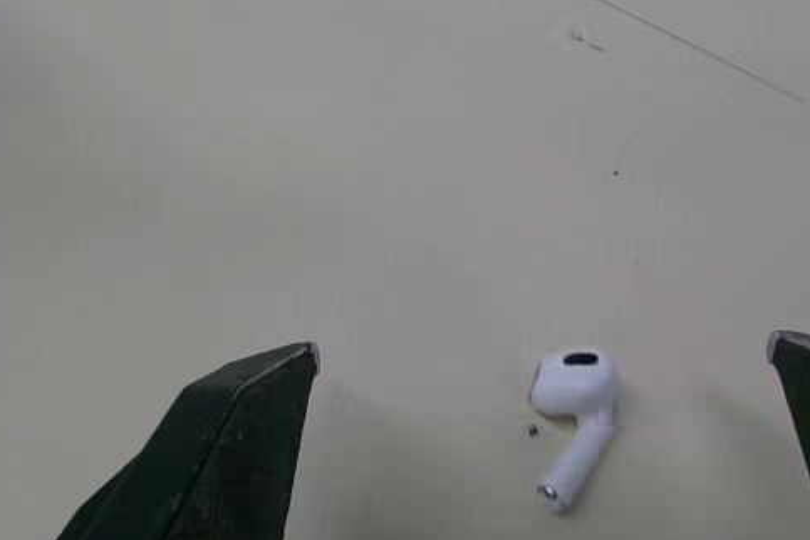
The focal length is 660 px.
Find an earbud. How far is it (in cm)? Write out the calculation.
Pixel: (574, 411)
Edge pixels: (573, 349), (573, 503)
Size in the image = 503 - 349 = 154 px
Physical size ≈ 3.1 cm
Depth = focal length × physical size / size in the image = 660 × 3.1 / 154 = 13.3 cm
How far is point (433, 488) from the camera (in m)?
0.12
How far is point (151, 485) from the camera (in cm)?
6.1
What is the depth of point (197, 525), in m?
0.06
